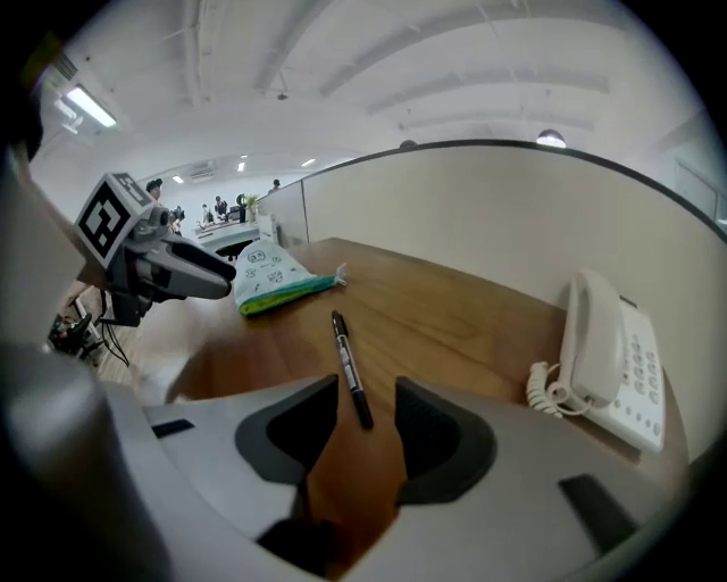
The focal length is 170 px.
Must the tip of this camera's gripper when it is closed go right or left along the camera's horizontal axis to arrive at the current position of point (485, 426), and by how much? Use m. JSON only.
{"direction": "right", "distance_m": 0.048}

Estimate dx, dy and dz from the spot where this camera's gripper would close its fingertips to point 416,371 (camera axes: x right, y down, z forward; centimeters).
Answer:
(5.4, 2.2, 4.4)

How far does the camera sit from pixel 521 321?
0.20 meters

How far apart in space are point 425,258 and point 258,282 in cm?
36.1

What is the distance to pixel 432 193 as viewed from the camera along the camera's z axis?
1.088 ft

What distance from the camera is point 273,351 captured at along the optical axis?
0.17 metres

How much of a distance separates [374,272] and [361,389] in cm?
25.1

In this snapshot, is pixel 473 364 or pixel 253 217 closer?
pixel 473 364

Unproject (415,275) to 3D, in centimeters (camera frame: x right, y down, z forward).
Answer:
(9.6, -3.2, 33.0)

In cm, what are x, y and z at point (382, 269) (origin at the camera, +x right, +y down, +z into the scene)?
(3.3, -4.6, 35.9)

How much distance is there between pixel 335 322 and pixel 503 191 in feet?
1.16

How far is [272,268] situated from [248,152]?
15.250 feet

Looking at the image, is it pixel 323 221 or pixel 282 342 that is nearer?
pixel 282 342

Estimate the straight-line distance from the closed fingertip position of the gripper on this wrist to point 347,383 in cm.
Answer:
4.7

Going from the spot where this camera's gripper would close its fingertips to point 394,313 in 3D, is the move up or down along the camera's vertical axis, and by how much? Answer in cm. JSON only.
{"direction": "up", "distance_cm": 2.4}

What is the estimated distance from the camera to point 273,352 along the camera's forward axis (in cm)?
17.0

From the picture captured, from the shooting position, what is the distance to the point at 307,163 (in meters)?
3.59

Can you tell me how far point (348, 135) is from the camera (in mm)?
3317

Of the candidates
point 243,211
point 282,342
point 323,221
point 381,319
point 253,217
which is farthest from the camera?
point 243,211

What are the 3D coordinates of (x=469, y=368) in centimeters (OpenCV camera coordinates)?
(10.2, 7.6, 14.7)

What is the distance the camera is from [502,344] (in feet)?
0.55

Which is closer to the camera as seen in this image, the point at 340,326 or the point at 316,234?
the point at 340,326

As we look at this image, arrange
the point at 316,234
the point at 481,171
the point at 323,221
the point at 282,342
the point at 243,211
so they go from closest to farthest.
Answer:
1. the point at 282,342
2. the point at 481,171
3. the point at 323,221
4. the point at 316,234
5. the point at 243,211

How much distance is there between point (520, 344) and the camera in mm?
161

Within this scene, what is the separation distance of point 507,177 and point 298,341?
16.27 inches

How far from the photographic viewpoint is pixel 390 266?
375mm

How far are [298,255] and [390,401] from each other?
0.46 m
